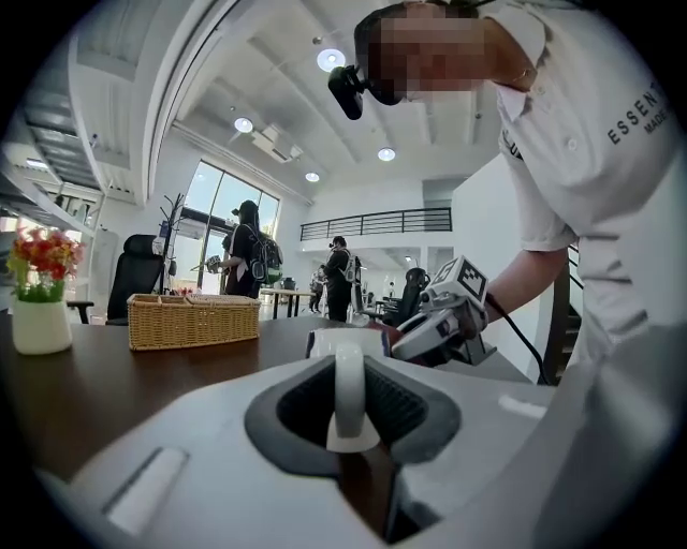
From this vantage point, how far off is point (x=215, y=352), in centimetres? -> Depth: 25.4 cm.
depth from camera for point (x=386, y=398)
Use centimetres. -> The camera is 7.2 cm from point (x=386, y=398).
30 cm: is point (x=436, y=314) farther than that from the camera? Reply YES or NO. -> NO
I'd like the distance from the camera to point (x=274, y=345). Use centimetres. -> Roughly 34.9 cm from the viewpoint.
